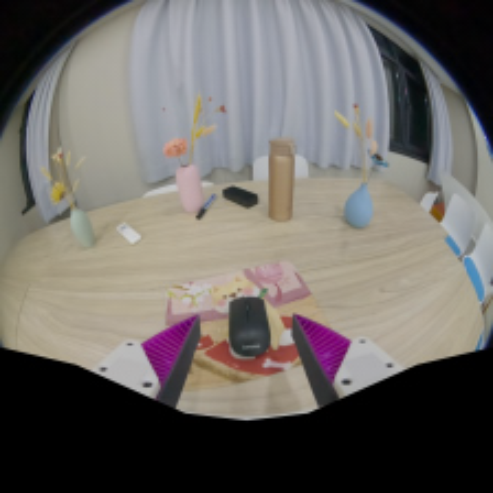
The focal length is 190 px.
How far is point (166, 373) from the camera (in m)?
0.08
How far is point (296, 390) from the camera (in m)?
0.20
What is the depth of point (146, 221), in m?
0.56
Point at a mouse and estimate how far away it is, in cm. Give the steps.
Location: (249, 324)
Opposite edges: (229, 327), (267, 327)
Apparent size = 267 - 229 = 38 px
True size: about 5.2 cm
Depth = focal length * true size / apparent size = 190 * 5.2 / 38 = 26.0 cm
